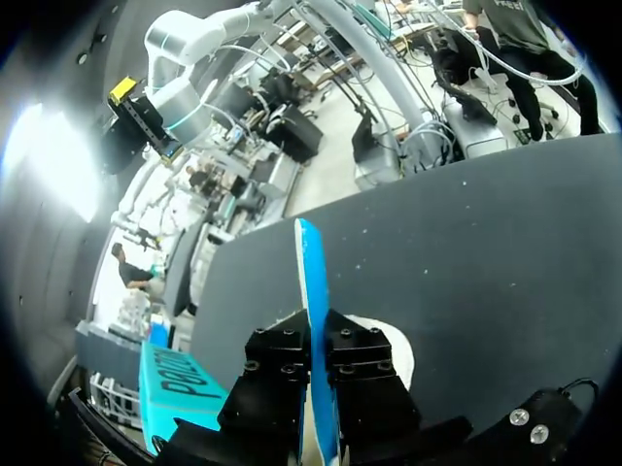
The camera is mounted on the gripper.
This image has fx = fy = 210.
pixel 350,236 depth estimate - 24.8 cm
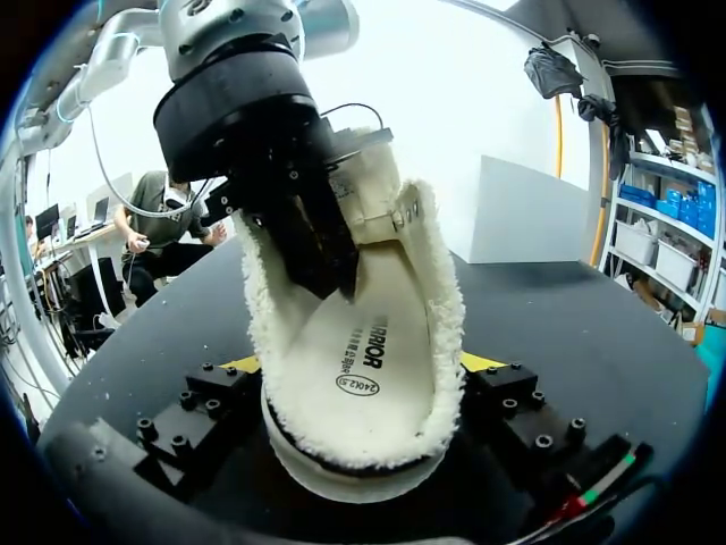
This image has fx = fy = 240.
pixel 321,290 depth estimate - 16.3 cm
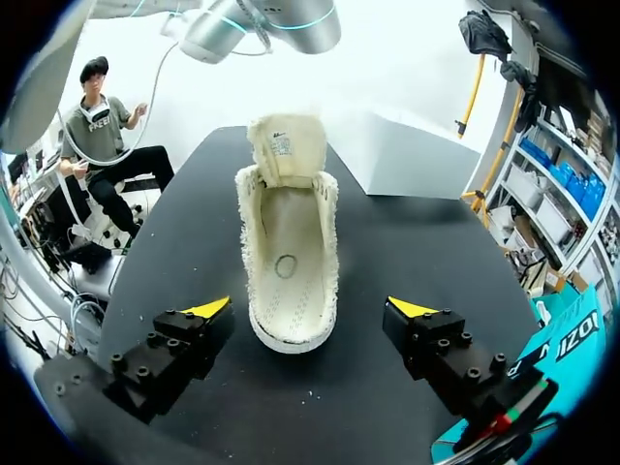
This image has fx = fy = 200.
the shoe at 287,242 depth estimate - 23.3 cm
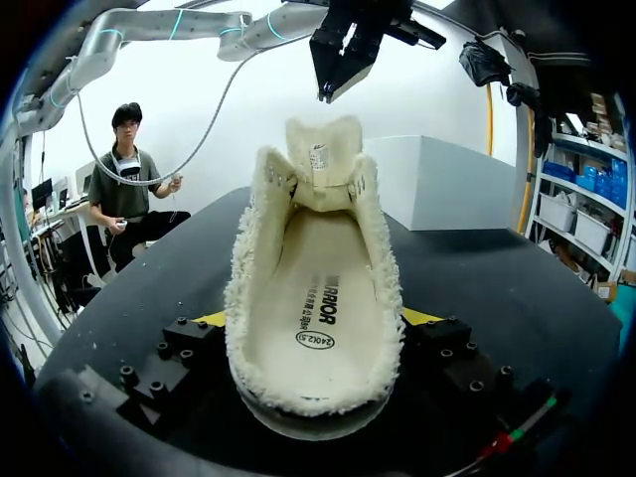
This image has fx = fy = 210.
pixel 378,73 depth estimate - 114.3 cm
